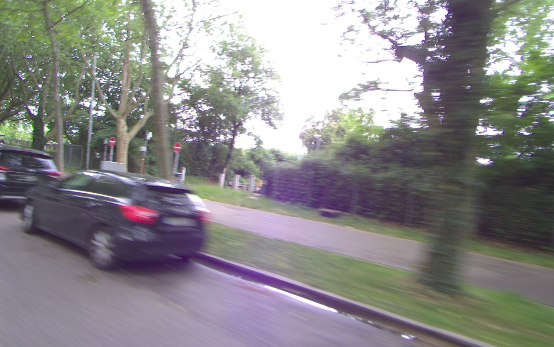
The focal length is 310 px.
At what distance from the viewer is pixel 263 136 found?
3335 centimetres

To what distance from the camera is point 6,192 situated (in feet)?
23.3

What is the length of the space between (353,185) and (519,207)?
6574mm

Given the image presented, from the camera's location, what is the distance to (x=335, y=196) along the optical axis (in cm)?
1627

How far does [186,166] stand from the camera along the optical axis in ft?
98.1

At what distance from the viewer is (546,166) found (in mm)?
13098

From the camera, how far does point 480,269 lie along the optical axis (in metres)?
7.66

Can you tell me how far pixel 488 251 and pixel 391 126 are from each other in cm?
898

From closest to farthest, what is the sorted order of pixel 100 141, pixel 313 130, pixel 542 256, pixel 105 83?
pixel 542 256 < pixel 100 141 < pixel 105 83 < pixel 313 130

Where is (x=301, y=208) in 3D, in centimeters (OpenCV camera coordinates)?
(125, 171, 1609)

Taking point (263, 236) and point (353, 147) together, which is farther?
point (353, 147)

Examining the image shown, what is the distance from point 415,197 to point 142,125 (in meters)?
19.8

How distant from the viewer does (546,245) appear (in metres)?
11.5

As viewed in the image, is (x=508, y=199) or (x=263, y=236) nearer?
(x=263, y=236)

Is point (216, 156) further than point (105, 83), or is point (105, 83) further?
point (105, 83)

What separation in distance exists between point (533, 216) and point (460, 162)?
9486mm

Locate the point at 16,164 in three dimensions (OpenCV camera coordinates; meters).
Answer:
(-6.60, -0.20, 8.01)

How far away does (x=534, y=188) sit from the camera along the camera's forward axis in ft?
45.5

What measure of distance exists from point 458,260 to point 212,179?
94.8ft

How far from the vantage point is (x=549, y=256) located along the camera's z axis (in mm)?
10429

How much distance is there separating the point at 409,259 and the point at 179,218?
5802mm

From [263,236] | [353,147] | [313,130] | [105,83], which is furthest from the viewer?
[313,130]

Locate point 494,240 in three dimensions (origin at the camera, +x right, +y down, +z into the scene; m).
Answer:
(8.45, 2.52, 11.94)
